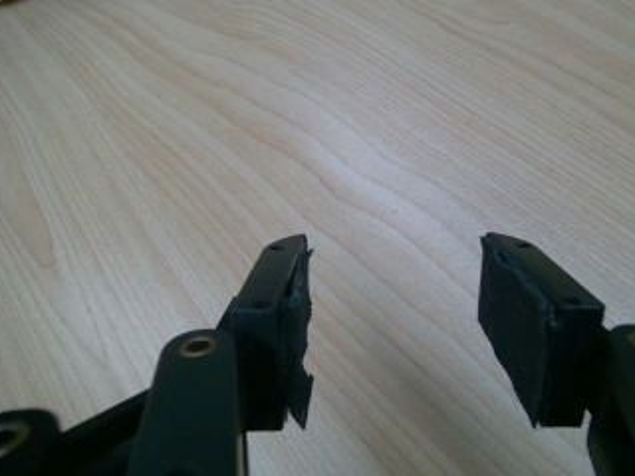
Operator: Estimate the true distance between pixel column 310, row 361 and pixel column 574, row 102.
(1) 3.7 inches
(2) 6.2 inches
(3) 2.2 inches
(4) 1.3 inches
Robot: 2
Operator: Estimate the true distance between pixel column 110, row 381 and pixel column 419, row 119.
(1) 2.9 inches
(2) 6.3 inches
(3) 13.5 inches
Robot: 2
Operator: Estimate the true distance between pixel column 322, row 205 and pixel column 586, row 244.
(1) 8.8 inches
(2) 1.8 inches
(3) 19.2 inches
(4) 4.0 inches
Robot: 4
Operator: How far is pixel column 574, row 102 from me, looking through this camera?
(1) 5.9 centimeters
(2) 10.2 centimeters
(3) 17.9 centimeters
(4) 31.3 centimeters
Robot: 3
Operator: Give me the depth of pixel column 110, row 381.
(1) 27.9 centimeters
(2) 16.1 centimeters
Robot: 2
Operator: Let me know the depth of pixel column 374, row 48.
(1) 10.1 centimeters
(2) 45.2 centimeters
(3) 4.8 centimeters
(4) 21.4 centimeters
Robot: 4
